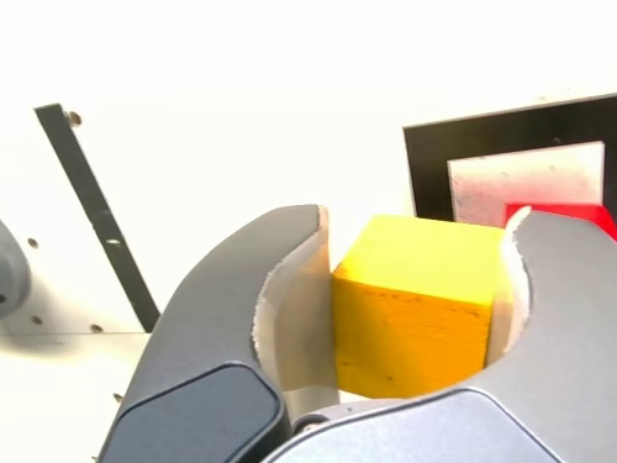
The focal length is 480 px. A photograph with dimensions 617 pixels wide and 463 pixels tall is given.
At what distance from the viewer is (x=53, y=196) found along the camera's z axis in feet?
0.951

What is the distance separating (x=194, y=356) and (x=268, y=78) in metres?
0.167

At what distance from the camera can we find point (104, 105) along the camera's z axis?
0.251 m

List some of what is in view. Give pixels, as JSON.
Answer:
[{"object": "yellow cube", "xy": [414, 311]}]

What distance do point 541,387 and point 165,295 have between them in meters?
0.270

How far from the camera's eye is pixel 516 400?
0.059 metres

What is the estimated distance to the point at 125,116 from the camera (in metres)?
0.250

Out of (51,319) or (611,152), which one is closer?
(611,152)

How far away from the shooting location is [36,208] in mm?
298

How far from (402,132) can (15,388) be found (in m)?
0.384

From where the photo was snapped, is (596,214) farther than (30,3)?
No

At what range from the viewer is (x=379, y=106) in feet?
0.691

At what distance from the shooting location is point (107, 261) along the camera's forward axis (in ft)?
0.990

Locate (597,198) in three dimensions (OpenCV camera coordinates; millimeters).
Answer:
(124, -14, 200)

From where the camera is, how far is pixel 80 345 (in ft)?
1.148

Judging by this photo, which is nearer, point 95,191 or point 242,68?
point 242,68

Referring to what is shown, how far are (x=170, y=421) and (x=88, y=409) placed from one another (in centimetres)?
37.5

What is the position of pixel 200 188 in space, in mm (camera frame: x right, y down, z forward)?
(-56, -22, 257)
